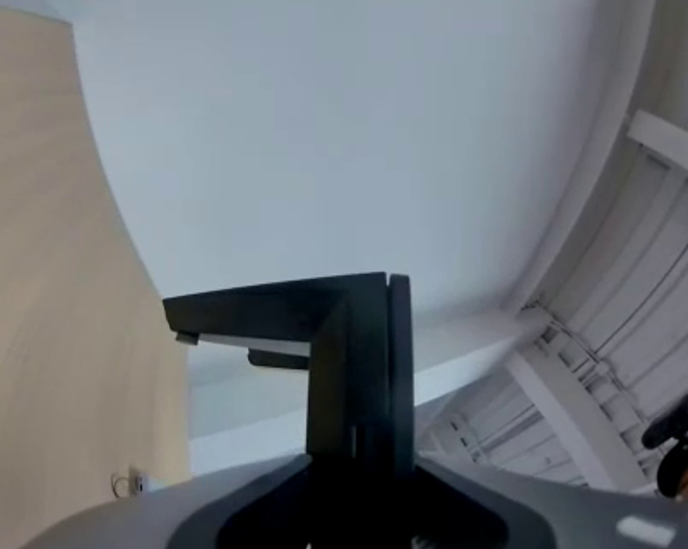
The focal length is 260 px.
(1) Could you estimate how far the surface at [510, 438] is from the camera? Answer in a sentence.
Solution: The surface at [510, 438] appears at a camera distance of 1925 mm.
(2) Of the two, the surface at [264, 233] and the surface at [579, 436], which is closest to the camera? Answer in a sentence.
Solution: Of the surface at [264, 233] and the surface at [579, 436], the one in front from the camera's view is the surface at [264, 233].
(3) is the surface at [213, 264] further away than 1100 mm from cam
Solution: no
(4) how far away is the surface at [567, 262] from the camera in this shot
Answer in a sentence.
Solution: The camera is separated from the surface at [567, 262] by 1326 mm.
